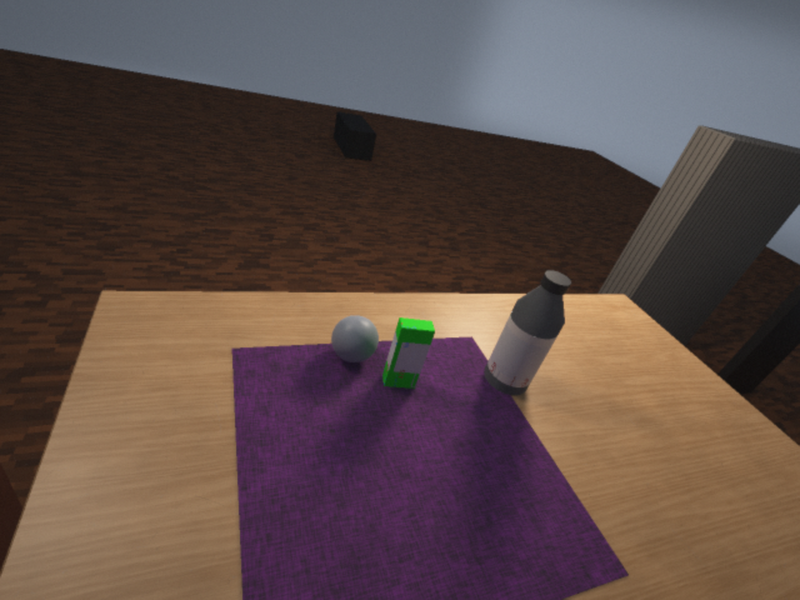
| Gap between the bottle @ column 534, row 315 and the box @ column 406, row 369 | 101 millimetres |
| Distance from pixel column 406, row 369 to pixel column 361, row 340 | 61 millimetres |
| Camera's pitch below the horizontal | 34 deg |
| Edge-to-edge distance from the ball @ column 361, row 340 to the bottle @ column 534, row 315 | 147 millimetres |
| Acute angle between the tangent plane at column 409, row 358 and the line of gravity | 0 deg |
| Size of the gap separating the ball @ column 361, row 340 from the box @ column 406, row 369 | 19 millimetres |
